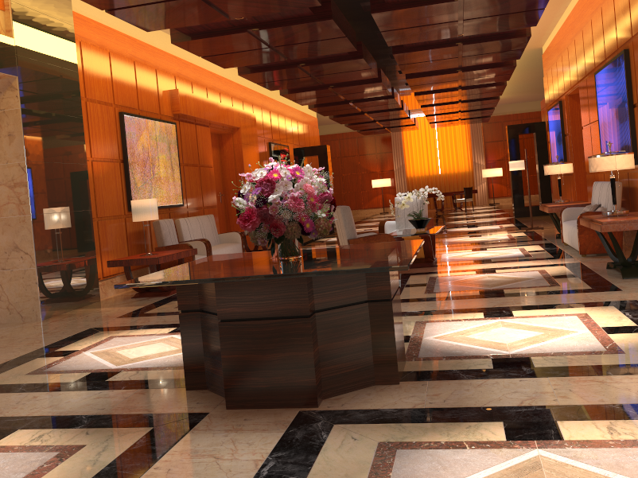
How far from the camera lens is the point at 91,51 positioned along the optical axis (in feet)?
30.9

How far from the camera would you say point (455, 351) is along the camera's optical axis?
4.81 m

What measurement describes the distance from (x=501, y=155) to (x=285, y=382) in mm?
27855

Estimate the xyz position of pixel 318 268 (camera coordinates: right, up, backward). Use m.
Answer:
(0.00, -0.15, -3.73)

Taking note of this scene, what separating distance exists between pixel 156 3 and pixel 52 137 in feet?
7.16

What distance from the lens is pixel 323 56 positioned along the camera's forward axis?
1151 cm

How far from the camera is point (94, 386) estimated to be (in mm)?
4668

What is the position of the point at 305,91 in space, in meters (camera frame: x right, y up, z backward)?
(-0.29, 3.08, -14.65)

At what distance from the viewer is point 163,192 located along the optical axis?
11.3m

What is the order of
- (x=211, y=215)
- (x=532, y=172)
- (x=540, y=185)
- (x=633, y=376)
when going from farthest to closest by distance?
(x=532, y=172) → (x=540, y=185) → (x=211, y=215) → (x=633, y=376)

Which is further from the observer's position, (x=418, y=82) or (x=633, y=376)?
(x=418, y=82)

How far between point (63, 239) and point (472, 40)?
6918 mm

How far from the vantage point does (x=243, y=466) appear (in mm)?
3068

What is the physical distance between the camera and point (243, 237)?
45.4 ft

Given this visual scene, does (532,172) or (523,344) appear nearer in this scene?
(523,344)

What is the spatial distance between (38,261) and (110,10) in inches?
113

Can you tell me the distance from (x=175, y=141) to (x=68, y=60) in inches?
132

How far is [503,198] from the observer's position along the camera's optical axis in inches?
1195

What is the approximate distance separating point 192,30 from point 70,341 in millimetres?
4454

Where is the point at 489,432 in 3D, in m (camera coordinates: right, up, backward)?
(0.77, -0.87, -3.24)

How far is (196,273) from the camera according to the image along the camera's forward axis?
13.2 ft

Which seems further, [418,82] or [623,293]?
[418,82]

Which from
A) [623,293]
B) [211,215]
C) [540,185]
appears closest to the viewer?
[623,293]
